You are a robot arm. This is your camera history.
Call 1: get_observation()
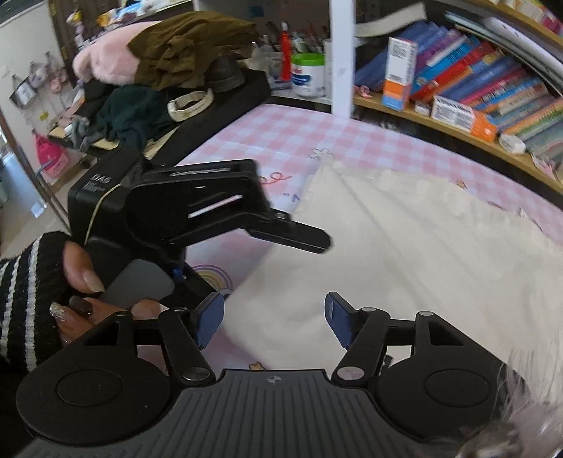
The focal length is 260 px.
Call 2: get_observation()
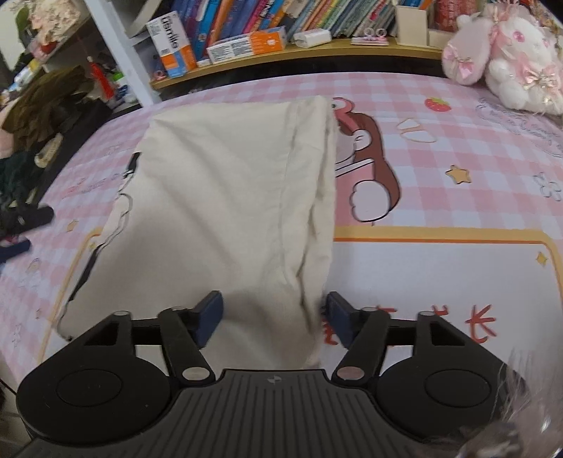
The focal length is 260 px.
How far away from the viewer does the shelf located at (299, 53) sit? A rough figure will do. 37 cm
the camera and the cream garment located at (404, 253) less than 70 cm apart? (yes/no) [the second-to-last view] Yes
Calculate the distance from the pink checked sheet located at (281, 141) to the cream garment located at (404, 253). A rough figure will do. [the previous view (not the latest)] 28 cm
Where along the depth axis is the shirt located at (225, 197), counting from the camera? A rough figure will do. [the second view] 22 cm
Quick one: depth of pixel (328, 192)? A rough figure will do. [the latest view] 20 cm
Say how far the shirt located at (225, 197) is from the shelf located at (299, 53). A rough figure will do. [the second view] 33 cm
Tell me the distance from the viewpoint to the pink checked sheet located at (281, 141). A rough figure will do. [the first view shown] 44 cm
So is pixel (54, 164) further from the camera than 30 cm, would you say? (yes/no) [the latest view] Yes
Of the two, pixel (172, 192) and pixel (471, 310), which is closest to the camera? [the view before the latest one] Pixel (172, 192)
